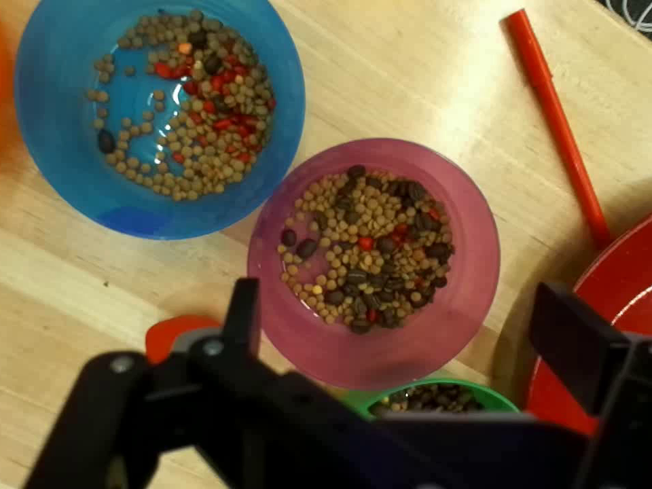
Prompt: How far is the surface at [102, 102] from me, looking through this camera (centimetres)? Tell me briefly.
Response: That's 24.4 cm.

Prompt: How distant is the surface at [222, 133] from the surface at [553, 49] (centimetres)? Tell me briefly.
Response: Just about 18.3 cm.

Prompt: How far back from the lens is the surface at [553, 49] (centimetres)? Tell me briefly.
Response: Its depth is about 27.3 cm.

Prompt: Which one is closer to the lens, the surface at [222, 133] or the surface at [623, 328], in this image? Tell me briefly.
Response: Looks like the surface at [222, 133].

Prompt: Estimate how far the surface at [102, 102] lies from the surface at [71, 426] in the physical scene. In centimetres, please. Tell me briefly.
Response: I get 20.0 cm.

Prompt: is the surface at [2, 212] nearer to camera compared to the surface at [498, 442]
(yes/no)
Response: no

